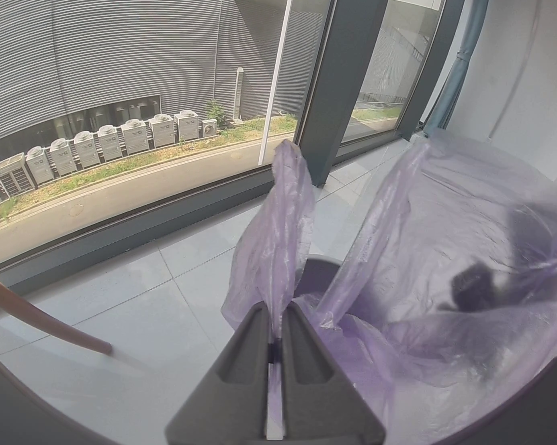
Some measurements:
(1) From the camera's point of view, how much farther is the spot at pixel (x=163, y=175) than the spot at pixel (x=93, y=129)? (in cm) Don't use digits.
Solution: twenty-one centimetres
(2) How far is the spot at pixel (x=382, y=70) located from the spot at pixel (x=184, y=84)? (in cm) Don't use digits.
Solution: one hundred eleven centimetres
(3) If I'm looking through this camera, how far away is the spot at pixel (x=295, y=65)? (in cm) Don't use digits.
Solution: fifty-six centimetres
(4) Quick one: depth of the spot at pixel (x=119, y=334)? (in cm) Don't use digits.
Solution: thirty-six centimetres
(5) Can you estimate how far the spot at pixel (x=295, y=65) is from the spot at pixel (x=163, y=175)? (in cm) Don't use digits.
Solution: fifty-four centimetres
(6) distance from camera to the spot at pixel (x=155, y=104)? (in cm) Don't use digits.
Solution: thirty-nine centimetres
(7) Now find how far the spot at pixel (x=119, y=334) is from the spot at pixel (x=93, y=129). (in cm) Don't use digits.
Solution: forty-six centimetres
(8) Find the depth of the spot at pixel (x=184, y=84). (in cm) Don't use digits.
Solution: forty centimetres
